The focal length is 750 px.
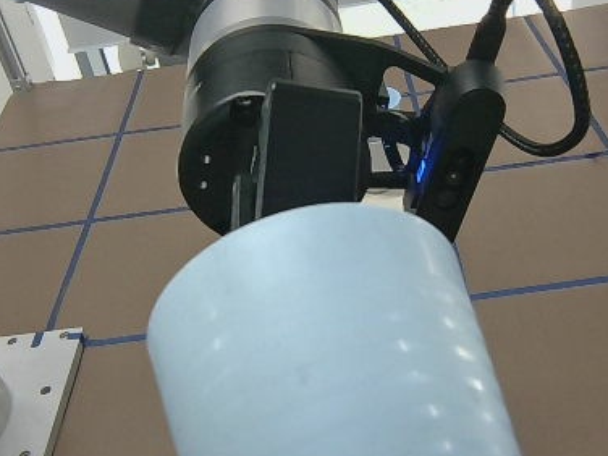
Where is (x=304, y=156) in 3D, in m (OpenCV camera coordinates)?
(0.000, -0.021, 0.221)

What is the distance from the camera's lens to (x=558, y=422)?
66.8 cm

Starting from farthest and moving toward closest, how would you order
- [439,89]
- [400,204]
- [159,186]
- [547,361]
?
[159,186] > [547,361] > [400,204] > [439,89]

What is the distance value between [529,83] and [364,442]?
110.6cm

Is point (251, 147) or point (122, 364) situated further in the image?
point (122, 364)

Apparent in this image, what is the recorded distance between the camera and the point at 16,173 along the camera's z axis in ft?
3.882

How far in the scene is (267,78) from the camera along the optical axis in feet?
0.892

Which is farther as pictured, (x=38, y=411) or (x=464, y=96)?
(x=38, y=411)

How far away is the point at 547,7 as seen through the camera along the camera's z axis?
14.03 inches

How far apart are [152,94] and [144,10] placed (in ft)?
3.275

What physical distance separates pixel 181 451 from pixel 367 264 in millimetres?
56

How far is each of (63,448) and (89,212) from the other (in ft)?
1.335

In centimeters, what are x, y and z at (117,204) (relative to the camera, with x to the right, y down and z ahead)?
(-26.2, -3.3, 106.9)

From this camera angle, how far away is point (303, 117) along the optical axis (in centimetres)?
22.1

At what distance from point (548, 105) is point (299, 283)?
1022 millimetres

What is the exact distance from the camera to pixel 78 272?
0.958m

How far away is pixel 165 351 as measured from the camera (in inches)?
6.63

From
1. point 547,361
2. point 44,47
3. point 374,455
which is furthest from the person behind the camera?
point 44,47

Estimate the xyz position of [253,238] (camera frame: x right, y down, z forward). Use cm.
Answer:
(-1.1, 0.2, 16.1)

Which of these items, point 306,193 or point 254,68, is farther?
point 254,68

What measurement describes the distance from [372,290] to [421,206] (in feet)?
0.600

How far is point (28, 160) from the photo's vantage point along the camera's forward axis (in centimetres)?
121.1

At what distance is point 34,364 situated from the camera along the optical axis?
821 millimetres
